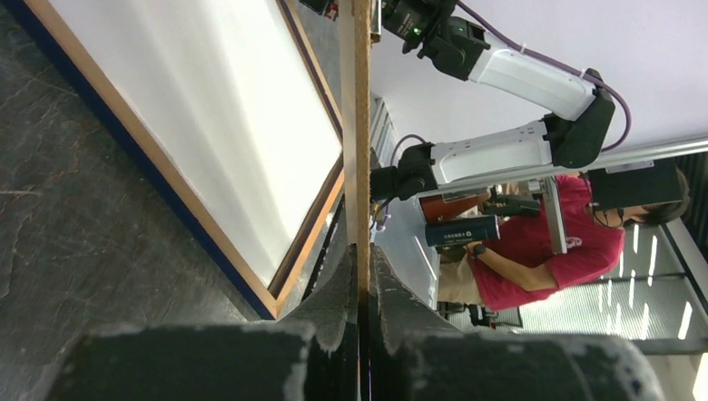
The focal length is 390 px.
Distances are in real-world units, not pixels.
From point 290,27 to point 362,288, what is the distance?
0.593 m

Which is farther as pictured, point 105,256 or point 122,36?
point 122,36

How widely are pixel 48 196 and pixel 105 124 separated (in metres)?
0.074

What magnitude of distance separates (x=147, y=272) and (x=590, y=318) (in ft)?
14.709

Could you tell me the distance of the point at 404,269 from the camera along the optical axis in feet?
3.013

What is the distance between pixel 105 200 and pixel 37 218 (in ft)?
0.154

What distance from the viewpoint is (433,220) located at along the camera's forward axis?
1170 millimetres

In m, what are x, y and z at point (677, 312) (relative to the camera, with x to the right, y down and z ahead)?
(3.012, 1.043, 3.480)

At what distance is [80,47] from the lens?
301 mm

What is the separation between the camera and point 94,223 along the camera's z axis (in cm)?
29.1

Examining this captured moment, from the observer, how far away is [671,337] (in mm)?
3435

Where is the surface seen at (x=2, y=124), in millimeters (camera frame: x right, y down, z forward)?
(-216, -47, 250)

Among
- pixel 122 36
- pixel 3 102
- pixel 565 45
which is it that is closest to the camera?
pixel 3 102

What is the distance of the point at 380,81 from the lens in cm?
96.1

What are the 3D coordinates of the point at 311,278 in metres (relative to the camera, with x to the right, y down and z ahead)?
(-0.058, 0.109, 0.551)

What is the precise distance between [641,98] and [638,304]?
374.9cm

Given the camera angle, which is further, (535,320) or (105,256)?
(535,320)

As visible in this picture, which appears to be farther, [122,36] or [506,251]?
[506,251]

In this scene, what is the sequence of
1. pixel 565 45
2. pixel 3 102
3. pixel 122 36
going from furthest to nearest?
pixel 565 45, pixel 122 36, pixel 3 102

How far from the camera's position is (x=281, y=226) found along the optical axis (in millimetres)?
506

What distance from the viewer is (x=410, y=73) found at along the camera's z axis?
0.935m

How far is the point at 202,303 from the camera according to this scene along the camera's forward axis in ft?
1.211

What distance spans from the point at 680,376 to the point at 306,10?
4.451m
